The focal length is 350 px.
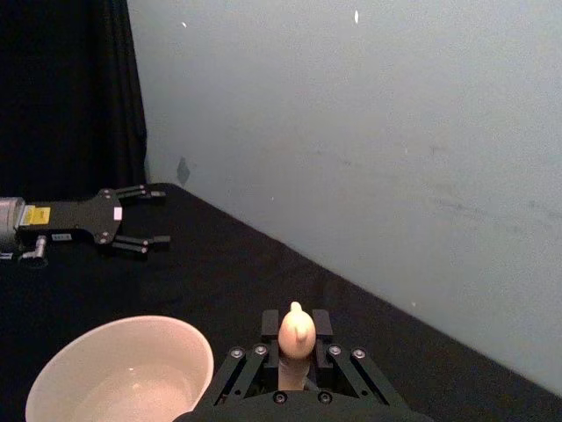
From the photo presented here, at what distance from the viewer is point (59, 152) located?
34.66 inches

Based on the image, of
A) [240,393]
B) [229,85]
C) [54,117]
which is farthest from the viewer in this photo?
[54,117]

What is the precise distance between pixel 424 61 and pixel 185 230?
48.3 centimetres

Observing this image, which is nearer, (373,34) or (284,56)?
(373,34)

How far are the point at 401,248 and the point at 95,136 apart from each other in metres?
0.85

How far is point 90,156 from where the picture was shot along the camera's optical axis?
93.6cm

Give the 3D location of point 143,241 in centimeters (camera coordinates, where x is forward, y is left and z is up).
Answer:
(37.6, 14.8, -3.3)

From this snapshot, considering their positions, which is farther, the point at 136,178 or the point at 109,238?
the point at 136,178

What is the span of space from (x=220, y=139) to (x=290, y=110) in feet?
0.70

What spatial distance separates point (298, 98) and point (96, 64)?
646 millimetres

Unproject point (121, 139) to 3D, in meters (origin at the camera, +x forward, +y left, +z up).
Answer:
(0.943, 0.431, 0.197)

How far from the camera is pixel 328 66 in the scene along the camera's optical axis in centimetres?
47.2

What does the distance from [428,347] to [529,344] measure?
10.1cm

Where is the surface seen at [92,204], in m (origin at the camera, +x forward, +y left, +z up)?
(0.392, 0.212, 0.008)

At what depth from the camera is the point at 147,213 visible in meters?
0.73

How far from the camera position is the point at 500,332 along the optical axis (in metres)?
0.38

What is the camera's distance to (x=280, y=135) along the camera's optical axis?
0.58 m

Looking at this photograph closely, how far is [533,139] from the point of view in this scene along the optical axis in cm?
32.2

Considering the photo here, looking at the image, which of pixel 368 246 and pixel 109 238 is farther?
pixel 368 246

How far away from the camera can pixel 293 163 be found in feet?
1.86

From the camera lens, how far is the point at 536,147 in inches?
12.67

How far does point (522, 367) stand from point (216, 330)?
34.9 centimetres

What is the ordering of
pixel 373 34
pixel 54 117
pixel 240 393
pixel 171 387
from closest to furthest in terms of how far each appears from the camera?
pixel 240 393
pixel 171 387
pixel 373 34
pixel 54 117
